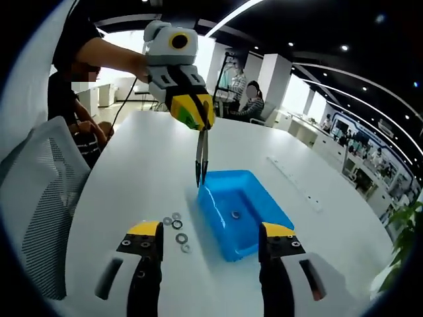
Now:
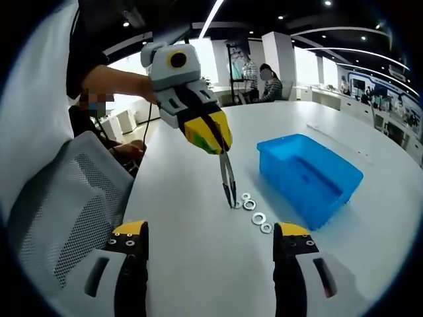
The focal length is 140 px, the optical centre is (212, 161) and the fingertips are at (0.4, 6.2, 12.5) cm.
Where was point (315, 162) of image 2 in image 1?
[254, 200]
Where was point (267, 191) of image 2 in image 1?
[197, 217]
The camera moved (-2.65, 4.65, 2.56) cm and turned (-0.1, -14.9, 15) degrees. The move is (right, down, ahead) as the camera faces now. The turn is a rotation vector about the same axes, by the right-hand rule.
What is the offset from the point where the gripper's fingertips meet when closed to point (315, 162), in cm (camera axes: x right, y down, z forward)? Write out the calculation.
Same point in image 1: (254, 200)
Lens distortion: too large to triangulate
Depth ≈ 21.9 cm
Right of the camera ≈ 20.1 cm
Down from the camera ≈ 0.2 cm
Offset = (right, down, depth) - fingertips = (20.1, 0.2, 21.9) - (0.4, 6.2, 12.5) = (19.7, -6.0, 9.4) cm
Between the fingers? no
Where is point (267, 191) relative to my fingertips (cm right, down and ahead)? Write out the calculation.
Same point in image 1: (197, 217)
Lens distortion: too large to triangulate
Depth ≈ 20.5 cm
Right of the camera ≈ 8.7 cm
Down from the camera ≈ 4.8 cm
Offset = (right, down, depth) - fingertips = (8.7, 4.8, 20.5) - (0.4, 6.2, 12.5) = (8.3, -1.4, 8.0) cm
Between the fingers? no
